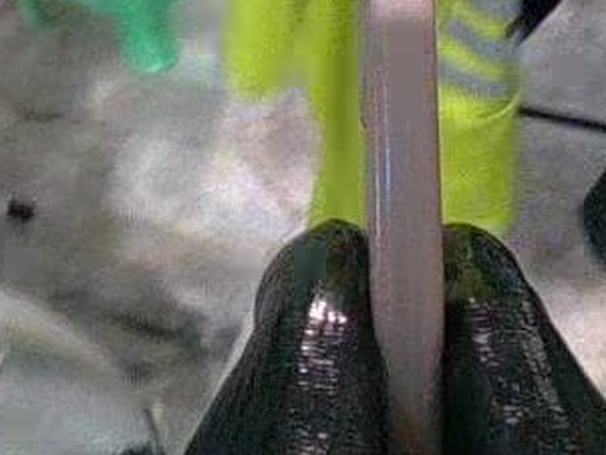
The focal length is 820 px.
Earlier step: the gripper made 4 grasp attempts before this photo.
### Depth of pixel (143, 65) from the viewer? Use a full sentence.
From where the picture was taken, pixel (143, 65) is about 119.2 cm away.

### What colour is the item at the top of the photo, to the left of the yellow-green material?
Green

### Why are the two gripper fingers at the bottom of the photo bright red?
They aren't red; the gripper fingers are black.

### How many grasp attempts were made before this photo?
4 attempts

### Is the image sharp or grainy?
Grainy

